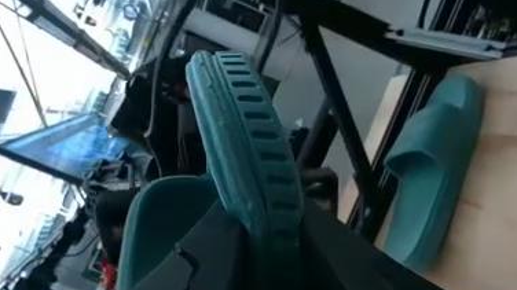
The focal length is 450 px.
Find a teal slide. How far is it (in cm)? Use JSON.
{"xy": [432, 151], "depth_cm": 50.9}
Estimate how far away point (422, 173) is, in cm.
54.8
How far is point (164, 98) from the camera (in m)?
0.395
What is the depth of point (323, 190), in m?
0.348
